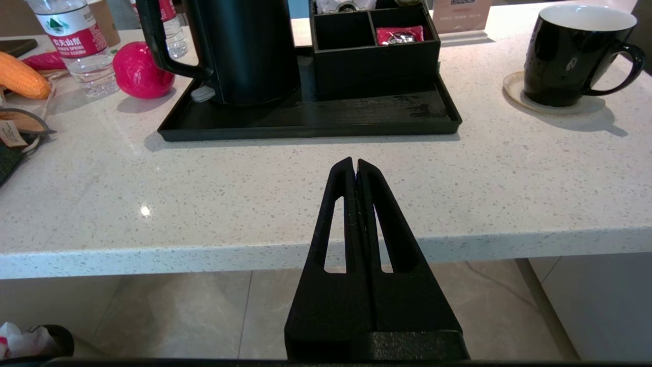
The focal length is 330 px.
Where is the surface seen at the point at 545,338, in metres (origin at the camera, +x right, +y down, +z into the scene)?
(0.710, 0.487, 1.065)

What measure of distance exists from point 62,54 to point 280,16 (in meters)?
0.317

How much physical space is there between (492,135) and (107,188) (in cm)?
43.2

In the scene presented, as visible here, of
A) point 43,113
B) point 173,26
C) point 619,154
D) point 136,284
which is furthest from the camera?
point 136,284

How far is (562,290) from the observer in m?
0.990

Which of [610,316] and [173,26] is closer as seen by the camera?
[173,26]

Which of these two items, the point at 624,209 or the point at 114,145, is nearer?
the point at 624,209

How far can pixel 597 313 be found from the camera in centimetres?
85.2

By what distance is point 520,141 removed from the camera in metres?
0.370

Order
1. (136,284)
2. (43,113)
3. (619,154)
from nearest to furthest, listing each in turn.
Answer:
(619,154)
(43,113)
(136,284)

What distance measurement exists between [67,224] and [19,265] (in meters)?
0.051

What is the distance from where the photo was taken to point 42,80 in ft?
1.635

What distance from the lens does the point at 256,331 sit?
115.9 cm

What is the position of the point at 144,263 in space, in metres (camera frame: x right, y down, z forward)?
(-0.168, 0.069, 0.301)

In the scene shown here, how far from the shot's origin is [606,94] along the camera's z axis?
38.1cm

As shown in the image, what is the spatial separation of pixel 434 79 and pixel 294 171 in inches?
9.90

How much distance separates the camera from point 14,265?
0.303 metres

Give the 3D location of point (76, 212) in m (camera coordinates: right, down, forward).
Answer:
(-0.252, 0.024, 0.329)

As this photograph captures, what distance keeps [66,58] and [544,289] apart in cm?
135.1

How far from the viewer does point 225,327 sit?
3.853 ft

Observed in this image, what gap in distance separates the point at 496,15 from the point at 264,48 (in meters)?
0.523

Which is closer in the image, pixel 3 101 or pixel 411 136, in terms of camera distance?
pixel 411 136

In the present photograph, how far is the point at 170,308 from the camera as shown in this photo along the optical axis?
1231 mm
